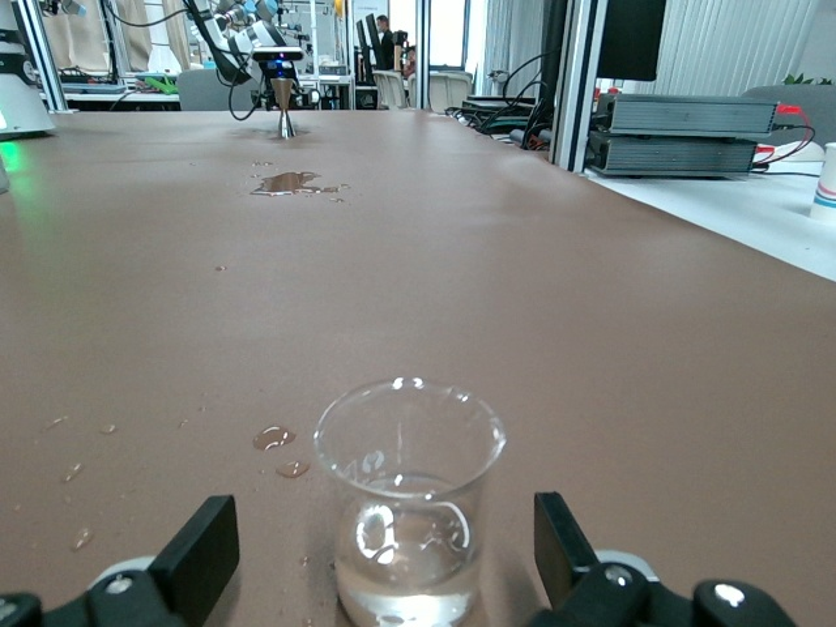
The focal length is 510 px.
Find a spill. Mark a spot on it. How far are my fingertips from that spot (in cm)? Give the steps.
Where the fingertips would meet: pixel (387, 499), depth ≈ 16.4 cm
Spill: pixel (274, 436), depth ≈ 22.4 cm
Ahead = object depth - fingertip depth = 22.4 - 16.4 = 6.0 cm
Right of the fingertips ≈ -5.4 cm
Down from the fingertips ≈ -0.6 cm
Distance = √(ahead² + right² + down²) = √(6.0² + (-5.4)² + (-0.6)²) = 8.1 cm
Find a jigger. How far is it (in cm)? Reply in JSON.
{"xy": [282, 85], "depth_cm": 103.1}
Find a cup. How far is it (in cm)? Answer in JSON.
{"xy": [410, 444], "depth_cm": 22.1}
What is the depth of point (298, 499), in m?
0.193
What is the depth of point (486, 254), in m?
0.443
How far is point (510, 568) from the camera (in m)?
0.167
